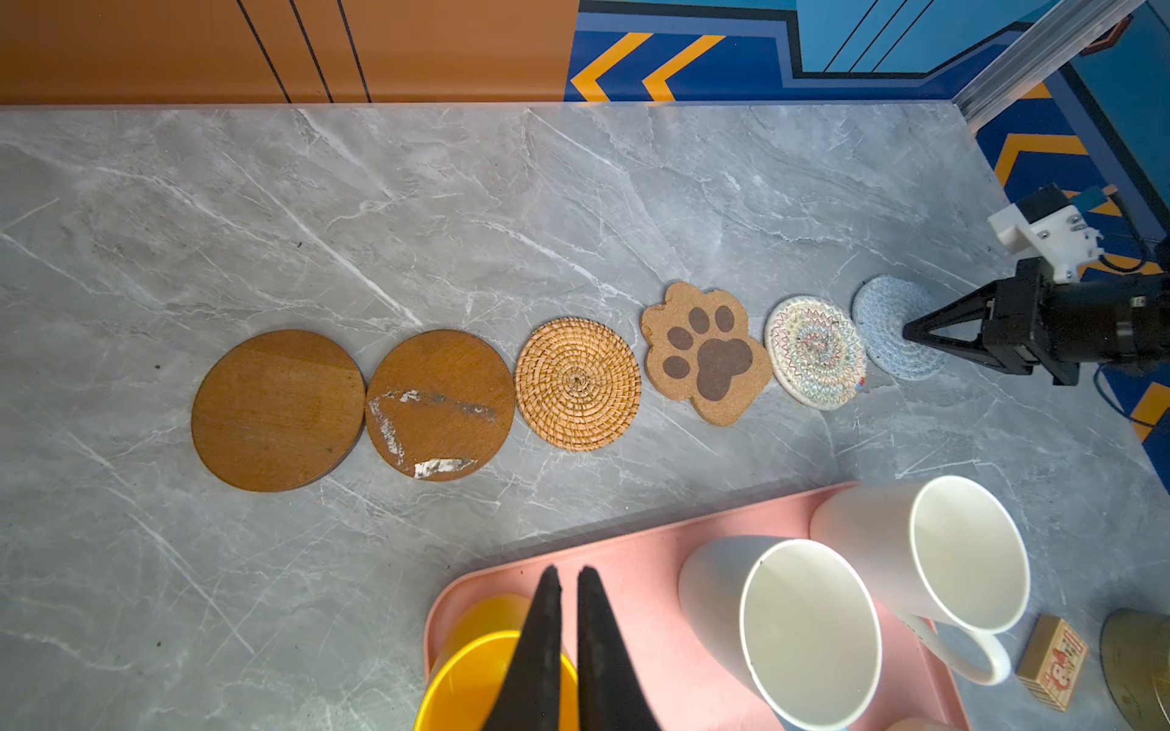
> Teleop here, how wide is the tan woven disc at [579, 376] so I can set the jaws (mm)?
106
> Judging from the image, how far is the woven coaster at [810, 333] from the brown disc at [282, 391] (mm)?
450
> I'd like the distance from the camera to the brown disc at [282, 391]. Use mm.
294
